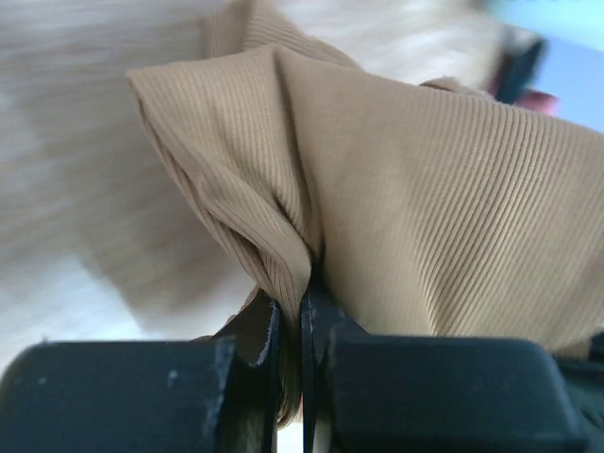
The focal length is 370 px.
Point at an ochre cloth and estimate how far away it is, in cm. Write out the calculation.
Location: (445, 205)
Edge pixels: (205, 225), (585, 128)
Apparent span = √((585 - 205)² + (225 - 128)²) = 392 px
Real span ≈ 10.3 cm
Depth = focal length × real span / apparent span = 370 × 10.3 / 392 = 9.7 cm
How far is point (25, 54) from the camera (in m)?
0.11
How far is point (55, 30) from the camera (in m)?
0.11
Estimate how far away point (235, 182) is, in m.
0.10
